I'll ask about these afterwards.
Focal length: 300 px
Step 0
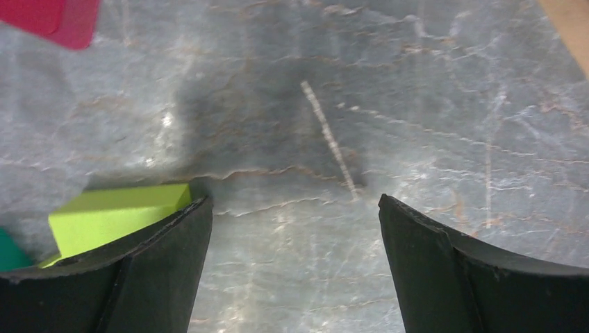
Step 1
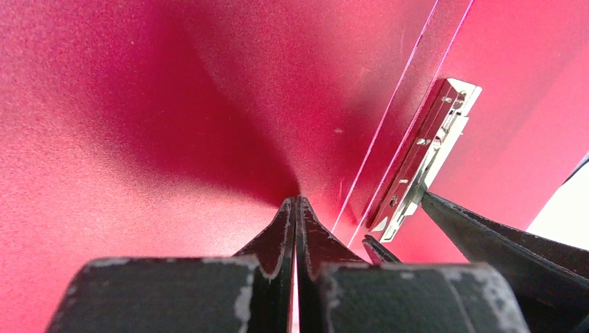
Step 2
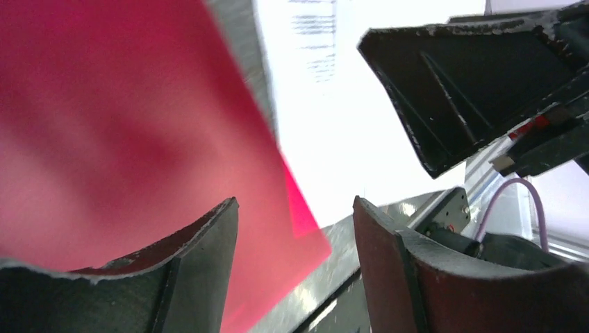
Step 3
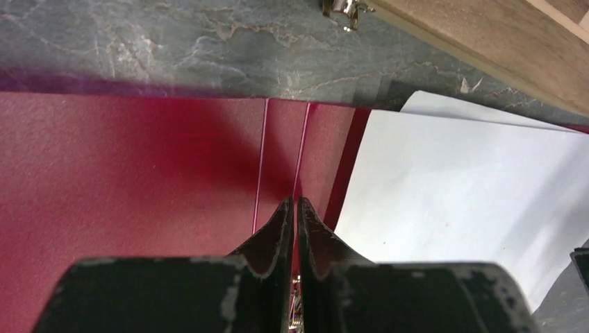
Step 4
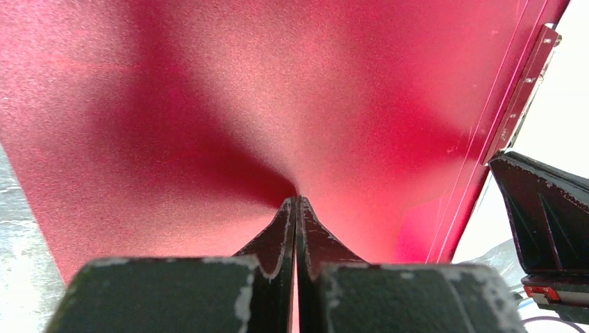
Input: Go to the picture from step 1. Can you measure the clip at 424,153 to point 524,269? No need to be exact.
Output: Estimated: 7cm.
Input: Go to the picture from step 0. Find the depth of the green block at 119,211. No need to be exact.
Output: Depth: 12cm.
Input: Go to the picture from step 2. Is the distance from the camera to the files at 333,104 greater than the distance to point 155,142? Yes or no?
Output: Yes.
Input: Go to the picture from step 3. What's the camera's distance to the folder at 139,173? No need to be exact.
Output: Approximately 13cm.
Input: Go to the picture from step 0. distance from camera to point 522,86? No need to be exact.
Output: About 15cm from the camera.
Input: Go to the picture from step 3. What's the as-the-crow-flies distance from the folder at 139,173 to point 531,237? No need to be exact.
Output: My estimate is 26cm.
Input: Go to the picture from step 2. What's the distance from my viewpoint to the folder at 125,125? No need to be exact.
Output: 21cm or so.
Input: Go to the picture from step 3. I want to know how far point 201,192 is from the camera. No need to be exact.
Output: I'd say 14cm.
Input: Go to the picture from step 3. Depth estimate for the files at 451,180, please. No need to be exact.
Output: Its depth is about 17cm.
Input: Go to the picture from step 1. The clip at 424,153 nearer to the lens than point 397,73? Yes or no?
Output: No.
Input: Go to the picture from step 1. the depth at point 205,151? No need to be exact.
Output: Around 12cm.
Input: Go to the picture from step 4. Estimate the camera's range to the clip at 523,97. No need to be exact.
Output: About 20cm.
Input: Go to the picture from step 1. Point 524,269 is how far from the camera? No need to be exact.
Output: It's about 15cm away.
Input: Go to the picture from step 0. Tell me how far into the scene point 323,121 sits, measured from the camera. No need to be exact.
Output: Estimated at 14cm.
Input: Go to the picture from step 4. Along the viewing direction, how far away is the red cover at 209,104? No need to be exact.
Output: 11cm, roughly.
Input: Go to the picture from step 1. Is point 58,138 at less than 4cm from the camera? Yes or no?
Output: No.
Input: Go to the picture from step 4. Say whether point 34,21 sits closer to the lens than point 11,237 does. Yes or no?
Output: Yes.
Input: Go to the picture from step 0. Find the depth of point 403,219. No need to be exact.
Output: I'd estimate 12cm.
